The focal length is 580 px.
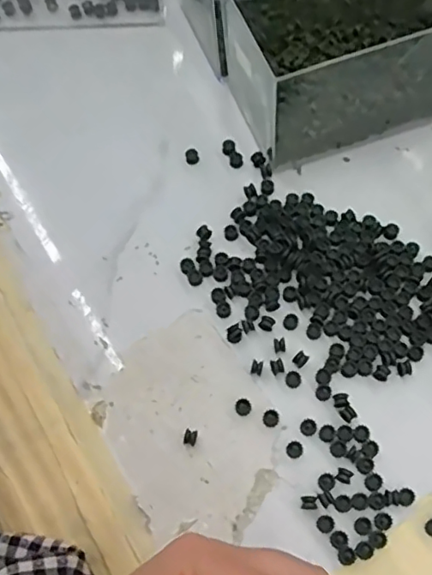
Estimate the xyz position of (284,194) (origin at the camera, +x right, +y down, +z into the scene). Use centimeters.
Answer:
(4.3, -5.5, 38.2)

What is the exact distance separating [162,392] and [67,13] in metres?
0.308

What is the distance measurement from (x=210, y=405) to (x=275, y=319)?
63 millimetres

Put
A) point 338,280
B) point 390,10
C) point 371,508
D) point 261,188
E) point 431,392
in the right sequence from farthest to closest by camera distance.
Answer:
point 390,10 → point 261,188 → point 338,280 → point 431,392 → point 371,508

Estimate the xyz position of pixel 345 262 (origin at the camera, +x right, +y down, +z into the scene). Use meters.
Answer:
(0.076, -0.012, 0.349)

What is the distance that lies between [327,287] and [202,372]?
0.087m

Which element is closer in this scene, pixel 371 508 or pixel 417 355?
pixel 371 508

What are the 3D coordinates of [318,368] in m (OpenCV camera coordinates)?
(0.057, 0.046, 0.317)

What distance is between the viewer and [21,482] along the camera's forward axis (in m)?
0.295

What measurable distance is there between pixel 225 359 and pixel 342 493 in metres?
0.098

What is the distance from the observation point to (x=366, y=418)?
299 mm

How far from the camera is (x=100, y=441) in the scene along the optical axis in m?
0.308

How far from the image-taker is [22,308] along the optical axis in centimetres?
35.0

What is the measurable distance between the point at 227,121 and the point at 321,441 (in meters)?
0.225

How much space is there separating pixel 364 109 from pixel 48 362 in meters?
0.241

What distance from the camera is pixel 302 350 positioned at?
322mm

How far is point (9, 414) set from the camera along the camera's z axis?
0.313 meters

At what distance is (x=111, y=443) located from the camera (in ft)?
1.009

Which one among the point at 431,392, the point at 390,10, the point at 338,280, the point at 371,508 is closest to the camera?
the point at 371,508

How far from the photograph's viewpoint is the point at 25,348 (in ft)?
1.093

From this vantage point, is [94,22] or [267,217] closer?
[267,217]

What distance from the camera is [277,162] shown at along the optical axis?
38.7cm

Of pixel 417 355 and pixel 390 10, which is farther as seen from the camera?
pixel 390 10
